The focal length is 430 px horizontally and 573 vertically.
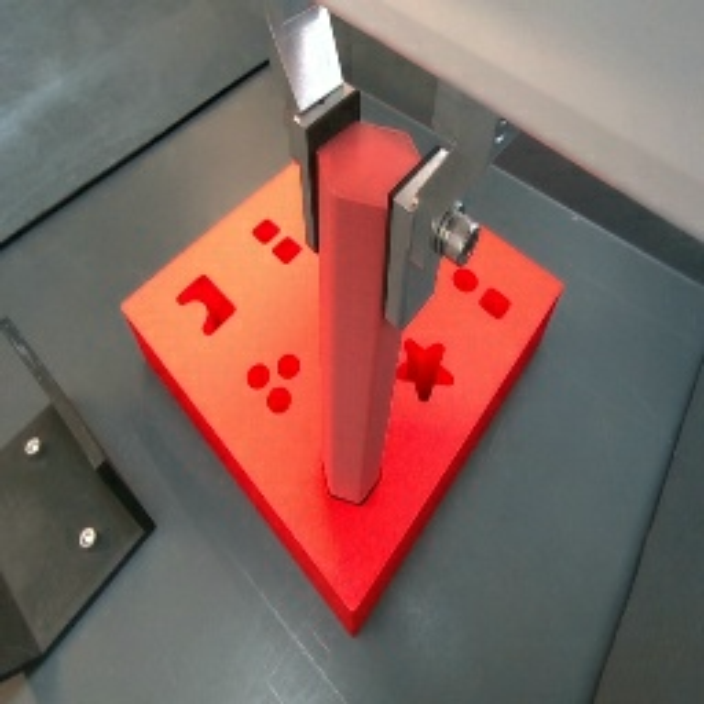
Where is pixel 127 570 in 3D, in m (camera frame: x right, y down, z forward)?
(-0.138, 0.105, 0.273)

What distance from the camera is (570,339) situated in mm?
351

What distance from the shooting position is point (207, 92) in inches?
20.63

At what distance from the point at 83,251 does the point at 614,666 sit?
48.1 cm

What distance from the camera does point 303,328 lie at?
29.6 cm

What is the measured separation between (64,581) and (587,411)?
1.207 ft

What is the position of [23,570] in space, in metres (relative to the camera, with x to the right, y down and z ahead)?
(-0.201, 0.103, 0.266)

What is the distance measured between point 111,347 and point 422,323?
255 millimetres

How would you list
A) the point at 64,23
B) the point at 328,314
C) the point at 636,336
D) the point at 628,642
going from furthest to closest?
the point at 64,23, the point at 636,336, the point at 628,642, the point at 328,314

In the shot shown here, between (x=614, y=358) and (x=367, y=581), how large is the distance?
253mm

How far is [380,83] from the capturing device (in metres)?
0.53

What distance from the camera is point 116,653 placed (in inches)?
9.89

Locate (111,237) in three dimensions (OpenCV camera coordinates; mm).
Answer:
(-228, -84, 418)

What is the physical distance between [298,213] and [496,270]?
15.9 cm

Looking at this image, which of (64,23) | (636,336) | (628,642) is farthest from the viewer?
(64,23)

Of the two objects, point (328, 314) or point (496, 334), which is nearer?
point (328, 314)

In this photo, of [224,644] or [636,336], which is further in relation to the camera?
[636,336]

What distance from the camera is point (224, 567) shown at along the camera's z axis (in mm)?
272

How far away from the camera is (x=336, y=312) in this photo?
0.14 m

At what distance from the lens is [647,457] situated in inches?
11.89

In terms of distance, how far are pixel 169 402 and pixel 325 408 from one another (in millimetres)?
197

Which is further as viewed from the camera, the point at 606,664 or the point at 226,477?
the point at 226,477

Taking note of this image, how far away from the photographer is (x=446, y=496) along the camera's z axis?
29.1 cm
